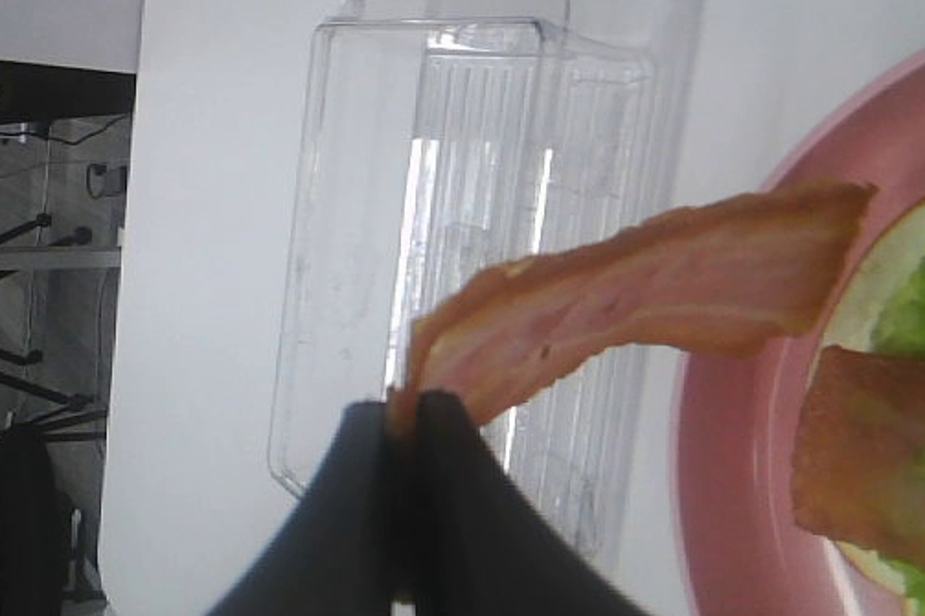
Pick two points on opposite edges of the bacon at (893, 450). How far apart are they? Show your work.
Actual size ~ 4.1 cm
Opposite edges: (879, 553), (907, 356)
Apparent size = sqrt((907 - 879)**2 + (553 - 356)**2) = 199 px
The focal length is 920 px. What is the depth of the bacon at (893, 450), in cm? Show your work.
Distance = focal length * actual size / apparent size = 920 * 4.1 / 199 = 19.0 cm
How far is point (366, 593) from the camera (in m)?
0.08
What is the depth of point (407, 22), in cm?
31.1
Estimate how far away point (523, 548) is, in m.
0.08
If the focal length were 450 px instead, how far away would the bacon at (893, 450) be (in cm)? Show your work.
Distance = focal length * actual size / apparent size = 450 * 4.1 / 199 = 9.3 cm
